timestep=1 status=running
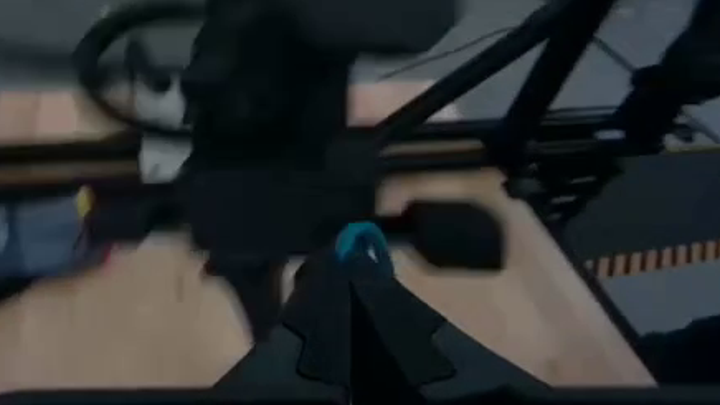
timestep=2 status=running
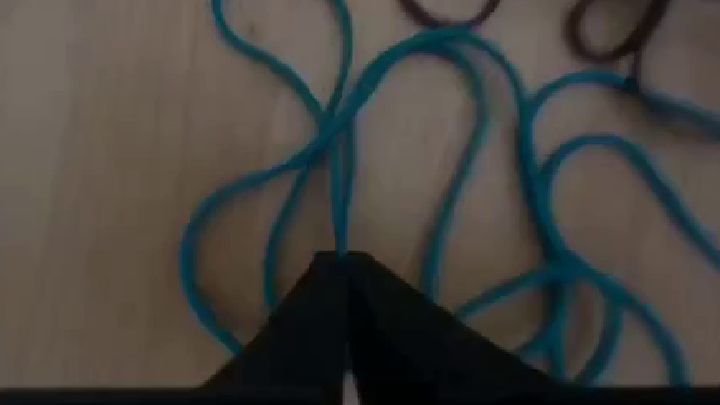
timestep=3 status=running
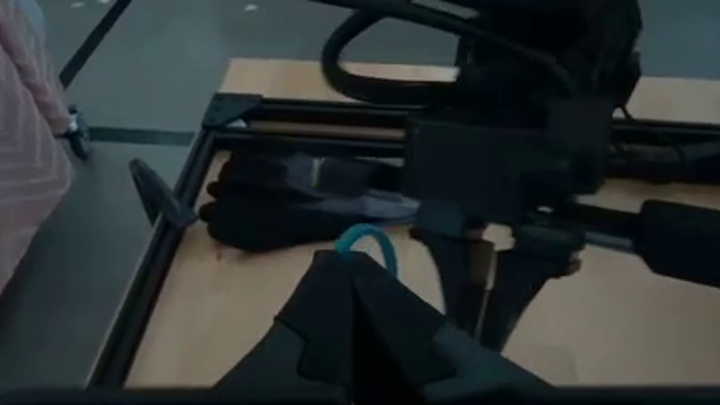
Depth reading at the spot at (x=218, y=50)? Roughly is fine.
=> 201 cm.
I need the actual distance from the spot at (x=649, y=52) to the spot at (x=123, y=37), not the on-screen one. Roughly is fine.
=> 202 cm.
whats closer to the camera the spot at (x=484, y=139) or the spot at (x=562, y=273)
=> The spot at (x=484, y=139).
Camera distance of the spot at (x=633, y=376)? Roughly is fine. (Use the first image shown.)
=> 53 cm.
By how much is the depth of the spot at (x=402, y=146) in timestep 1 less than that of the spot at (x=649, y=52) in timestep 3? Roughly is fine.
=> 136 cm.
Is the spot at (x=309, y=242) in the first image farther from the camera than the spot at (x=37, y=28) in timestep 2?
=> Yep.
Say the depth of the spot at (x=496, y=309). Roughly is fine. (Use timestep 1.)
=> 55 cm.
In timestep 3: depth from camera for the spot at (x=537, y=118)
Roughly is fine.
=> 20 cm.
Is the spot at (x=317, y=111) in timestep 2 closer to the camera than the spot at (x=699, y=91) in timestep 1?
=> Yep.
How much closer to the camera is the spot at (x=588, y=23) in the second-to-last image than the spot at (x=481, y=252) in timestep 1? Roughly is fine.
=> 10 cm.
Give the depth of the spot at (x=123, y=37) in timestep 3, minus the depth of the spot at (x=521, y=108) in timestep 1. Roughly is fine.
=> 141 cm.
